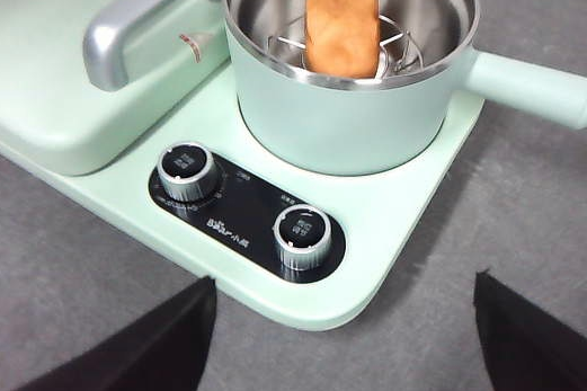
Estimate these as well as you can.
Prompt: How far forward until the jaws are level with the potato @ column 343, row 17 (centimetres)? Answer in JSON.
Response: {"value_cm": 21.2}

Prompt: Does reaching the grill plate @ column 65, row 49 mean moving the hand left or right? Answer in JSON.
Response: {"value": "left"}

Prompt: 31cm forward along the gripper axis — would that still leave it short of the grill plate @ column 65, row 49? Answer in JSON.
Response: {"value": false}

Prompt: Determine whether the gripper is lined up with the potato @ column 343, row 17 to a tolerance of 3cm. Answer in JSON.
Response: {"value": false}

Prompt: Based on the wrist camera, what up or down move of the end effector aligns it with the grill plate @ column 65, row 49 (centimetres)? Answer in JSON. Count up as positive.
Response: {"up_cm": 2.4}

